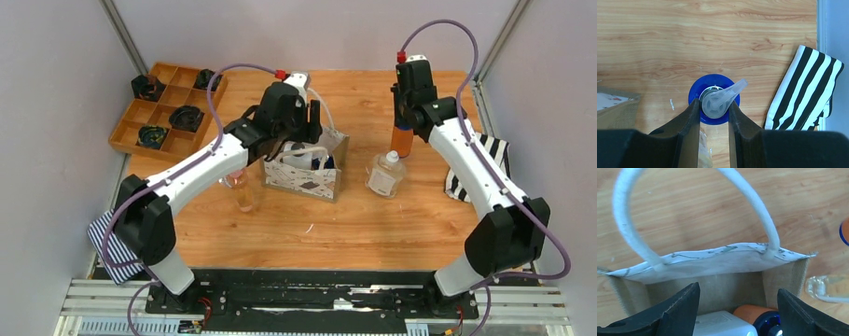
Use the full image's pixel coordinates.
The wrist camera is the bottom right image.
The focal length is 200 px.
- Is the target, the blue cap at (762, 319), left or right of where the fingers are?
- right
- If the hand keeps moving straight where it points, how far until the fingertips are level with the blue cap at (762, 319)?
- ~0.6 inches
